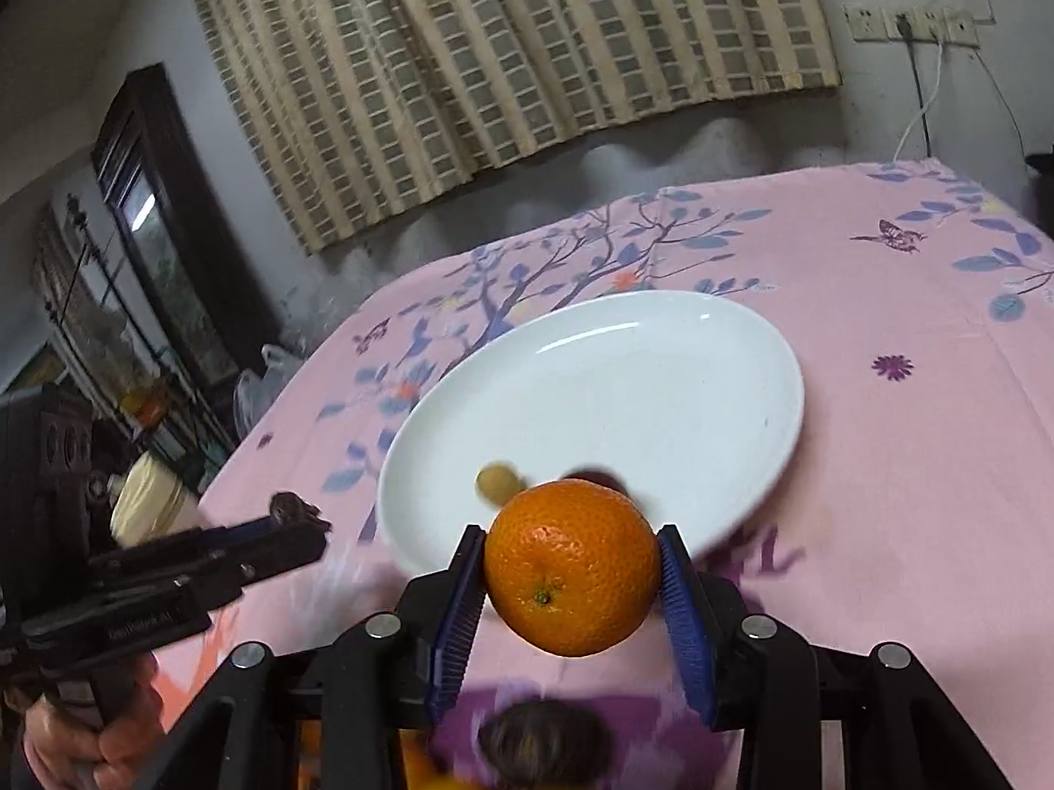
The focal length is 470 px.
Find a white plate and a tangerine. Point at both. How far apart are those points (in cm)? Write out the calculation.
White plate: at (677, 393), depth ≈ 28.2 cm
Tangerine: at (571, 551), depth ≈ 9.6 cm
Offset across the image ≈ 7.8 cm
Depth offset = 28.2 - 9.6 = 18.6 cm
Distance = √(offset across the image² + depth offset²) = √(7.8² + 18.6²) = 20.2 cm
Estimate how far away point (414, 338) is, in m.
0.507
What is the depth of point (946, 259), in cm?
27.3
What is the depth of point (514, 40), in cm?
69.2
